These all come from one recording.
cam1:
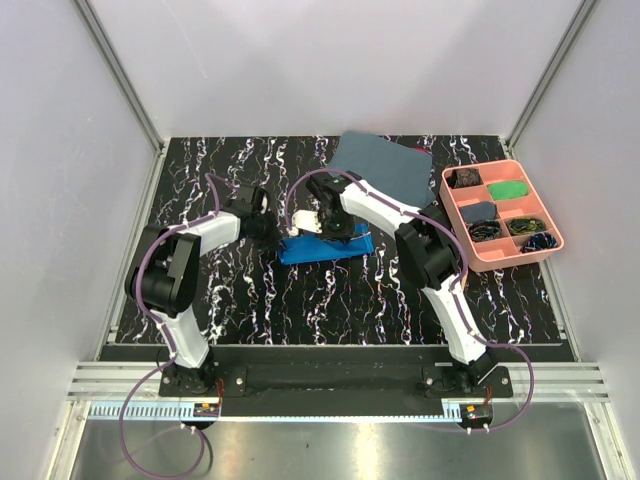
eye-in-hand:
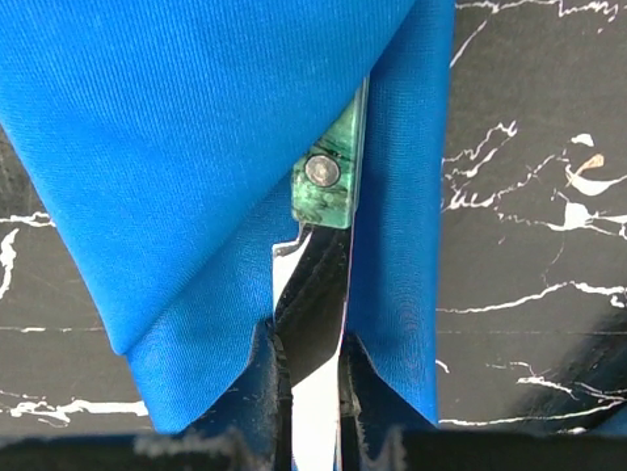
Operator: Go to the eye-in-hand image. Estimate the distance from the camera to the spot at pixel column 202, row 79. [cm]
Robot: ~8.0cm.
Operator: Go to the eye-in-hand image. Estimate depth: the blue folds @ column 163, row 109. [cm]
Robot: ~8.3cm.
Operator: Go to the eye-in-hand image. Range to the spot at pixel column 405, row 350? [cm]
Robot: ~13.8cm.
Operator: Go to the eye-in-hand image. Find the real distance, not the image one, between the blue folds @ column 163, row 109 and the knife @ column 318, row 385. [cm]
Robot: ~7.3cm.
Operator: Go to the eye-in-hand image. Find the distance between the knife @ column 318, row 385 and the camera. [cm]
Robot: ~12.3cm.
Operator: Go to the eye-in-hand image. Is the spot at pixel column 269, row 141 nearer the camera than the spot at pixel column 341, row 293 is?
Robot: Yes.
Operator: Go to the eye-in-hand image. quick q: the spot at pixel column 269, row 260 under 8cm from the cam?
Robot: No.
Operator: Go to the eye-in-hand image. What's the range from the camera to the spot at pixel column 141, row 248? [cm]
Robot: ~10.4cm.
